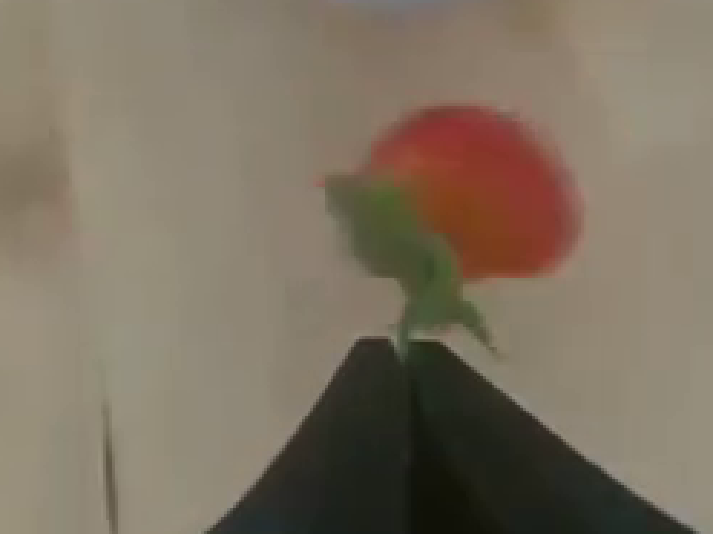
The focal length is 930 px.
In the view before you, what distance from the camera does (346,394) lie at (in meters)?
0.089

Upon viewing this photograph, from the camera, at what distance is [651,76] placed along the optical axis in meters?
0.247

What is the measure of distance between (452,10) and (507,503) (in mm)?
217

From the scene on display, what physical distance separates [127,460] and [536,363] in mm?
100

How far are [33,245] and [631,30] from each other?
0.173 m

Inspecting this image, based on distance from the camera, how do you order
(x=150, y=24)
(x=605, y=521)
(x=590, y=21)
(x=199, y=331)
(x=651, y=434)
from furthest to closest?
(x=150, y=24), (x=590, y=21), (x=199, y=331), (x=651, y=434), (x=605, y=521)

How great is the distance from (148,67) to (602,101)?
129 mm

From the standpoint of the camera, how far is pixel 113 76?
273mm

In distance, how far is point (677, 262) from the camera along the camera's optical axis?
0.226 meters

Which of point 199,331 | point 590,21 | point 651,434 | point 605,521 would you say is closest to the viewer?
point 605,521

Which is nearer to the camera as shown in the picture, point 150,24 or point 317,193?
point 317,193

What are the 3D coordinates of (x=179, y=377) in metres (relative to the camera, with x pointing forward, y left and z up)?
(0.232, 0.044, -0.027)

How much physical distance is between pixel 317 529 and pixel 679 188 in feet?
0.629

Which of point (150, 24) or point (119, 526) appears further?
point (150, 24)

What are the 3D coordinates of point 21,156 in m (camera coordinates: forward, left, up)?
(0.266, 0.096, 0.032)

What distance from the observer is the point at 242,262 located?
242 millimetres

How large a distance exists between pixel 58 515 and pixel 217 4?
0.498 feet

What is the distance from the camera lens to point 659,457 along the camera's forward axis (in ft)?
0.683

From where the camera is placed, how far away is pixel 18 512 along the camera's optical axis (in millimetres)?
223

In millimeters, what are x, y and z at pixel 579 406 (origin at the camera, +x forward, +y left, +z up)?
(215, -50, -31)

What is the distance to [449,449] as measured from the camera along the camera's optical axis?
7.8cm

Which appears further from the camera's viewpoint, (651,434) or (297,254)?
(297,254)

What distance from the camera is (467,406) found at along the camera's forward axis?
0.086m
